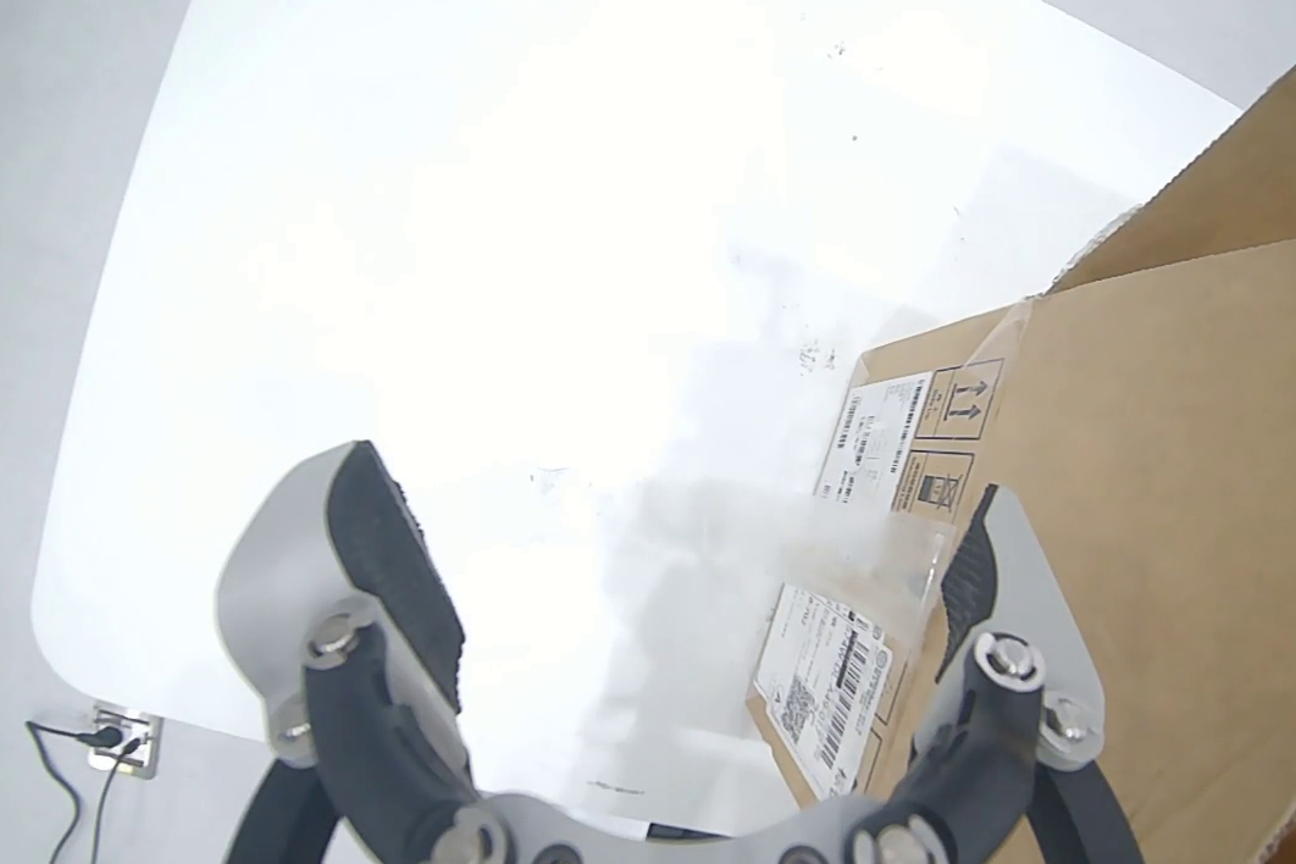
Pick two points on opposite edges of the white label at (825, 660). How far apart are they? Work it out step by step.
Physical span: about 7.7 cm
Edge pixels: (795, 760), (842, 607)
Apparent span = sqrt((842 - 795)^2 + (760 - 607)^2) = 160 px
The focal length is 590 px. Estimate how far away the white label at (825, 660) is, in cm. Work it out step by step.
Depth = focal length * physical span / apparent span = 590 * 7.7 / 160 = 28.4 cm
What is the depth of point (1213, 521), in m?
0.124
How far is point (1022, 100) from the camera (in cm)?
36.9
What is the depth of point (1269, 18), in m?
1.083
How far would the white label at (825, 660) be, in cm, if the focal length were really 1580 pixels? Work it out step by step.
Depth = focal length * physical span / apparent span = 1580 * 7.7 / 160 = 76.0 cm
